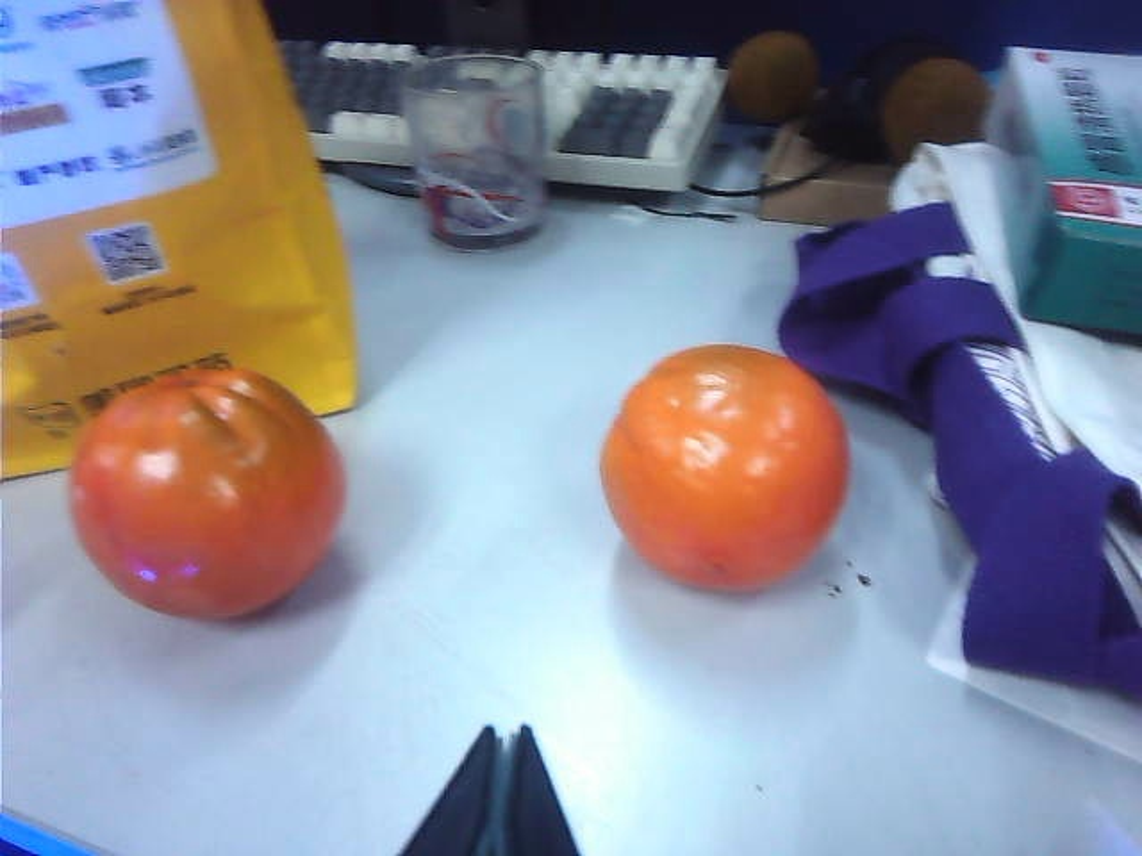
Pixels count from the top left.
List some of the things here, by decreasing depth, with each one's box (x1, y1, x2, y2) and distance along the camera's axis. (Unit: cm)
1. white keyboard: [280, 41, 726, 191]; 51.2 cm
2. brown cardboard box: [758, 123, 896, 225]; 47.3 cm
3. clear glass cup: [403, 55, 546, 248]; 43.2 cm
4. purple strap: [780, 203, 1142, 697]; 33.5 cm
5. teal box: [985, 48, 1142, 333]; 30.3 cm
6. yellow packaging bag: [0, 0, 355, 476]; 26.9 cm
7. orange tomato: [601, 344, 848, 590]; 22.5 cm
8. orange tomato: [70, 369, 344, 619]; 22.4 cm

